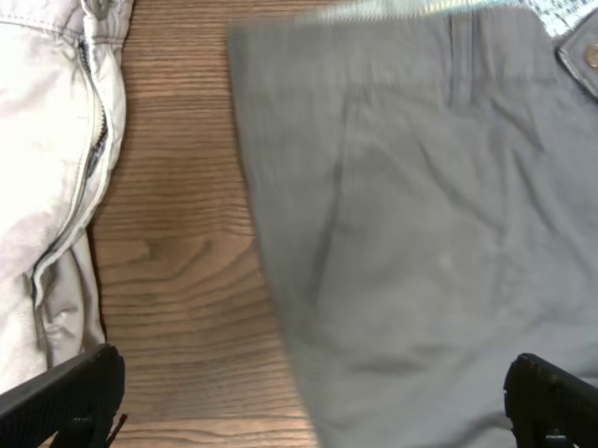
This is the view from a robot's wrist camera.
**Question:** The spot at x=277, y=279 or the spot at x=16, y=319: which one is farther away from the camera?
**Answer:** spot at x=277, y=279

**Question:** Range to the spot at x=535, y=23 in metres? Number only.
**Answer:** 0.253

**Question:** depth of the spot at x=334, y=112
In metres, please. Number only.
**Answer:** 0.256

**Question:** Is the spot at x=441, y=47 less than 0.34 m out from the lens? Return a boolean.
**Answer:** True

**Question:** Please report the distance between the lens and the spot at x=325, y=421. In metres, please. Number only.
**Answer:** 0.276

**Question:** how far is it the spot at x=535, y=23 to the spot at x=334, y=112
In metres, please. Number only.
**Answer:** 0.144

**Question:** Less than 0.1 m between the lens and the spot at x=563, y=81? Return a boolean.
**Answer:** False

